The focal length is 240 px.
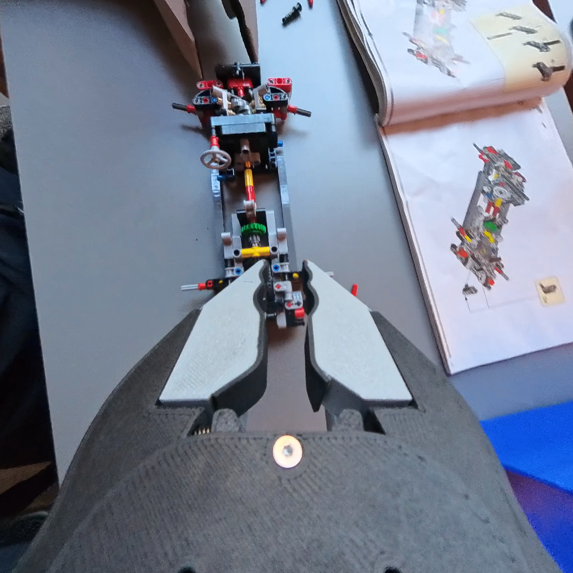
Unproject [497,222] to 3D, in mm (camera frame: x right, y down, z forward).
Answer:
(215, -65, 245)

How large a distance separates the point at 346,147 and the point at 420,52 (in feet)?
0.376

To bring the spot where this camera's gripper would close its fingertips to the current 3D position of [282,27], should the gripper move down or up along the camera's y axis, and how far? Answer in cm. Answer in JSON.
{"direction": "up", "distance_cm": 26.7}

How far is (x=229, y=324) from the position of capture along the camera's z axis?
0.088m

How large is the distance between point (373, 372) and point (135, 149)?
28.9 cm

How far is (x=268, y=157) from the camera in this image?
228mm

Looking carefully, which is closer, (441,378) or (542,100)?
(441,378)

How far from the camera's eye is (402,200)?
0.241 meters

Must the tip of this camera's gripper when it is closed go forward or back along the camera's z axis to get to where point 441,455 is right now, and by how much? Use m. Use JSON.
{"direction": "back", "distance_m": 0.100}

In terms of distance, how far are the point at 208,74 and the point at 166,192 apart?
0.441 ft

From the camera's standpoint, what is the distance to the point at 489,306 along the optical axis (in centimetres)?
23.6

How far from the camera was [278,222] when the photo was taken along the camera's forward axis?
23.7 centimetres

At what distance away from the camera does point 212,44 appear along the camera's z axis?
0.833 ft

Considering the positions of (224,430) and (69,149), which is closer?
(224,430)

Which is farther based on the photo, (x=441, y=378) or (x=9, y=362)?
(x=9, y=362)

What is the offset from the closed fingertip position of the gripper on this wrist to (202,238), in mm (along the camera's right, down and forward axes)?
(-81, -32, 79)

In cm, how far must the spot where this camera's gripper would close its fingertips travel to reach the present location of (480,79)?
27.5

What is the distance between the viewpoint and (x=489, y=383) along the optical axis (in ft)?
0.758

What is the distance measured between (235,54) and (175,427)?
1.123 ft

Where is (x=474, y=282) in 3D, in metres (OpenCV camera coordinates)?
(0.185, -0.004, 0.237)

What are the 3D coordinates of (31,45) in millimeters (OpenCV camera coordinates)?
(-256, -243, 242)

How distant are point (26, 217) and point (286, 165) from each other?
0.251 m

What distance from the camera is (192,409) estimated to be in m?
0.062

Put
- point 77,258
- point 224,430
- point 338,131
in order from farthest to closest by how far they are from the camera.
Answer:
1. point 338,131
2. point 77,258
3. point 224,430

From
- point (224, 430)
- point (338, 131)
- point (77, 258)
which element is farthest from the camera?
point (338, 131)

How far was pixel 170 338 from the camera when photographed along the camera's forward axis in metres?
0.082

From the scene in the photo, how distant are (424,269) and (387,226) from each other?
5.5 cm
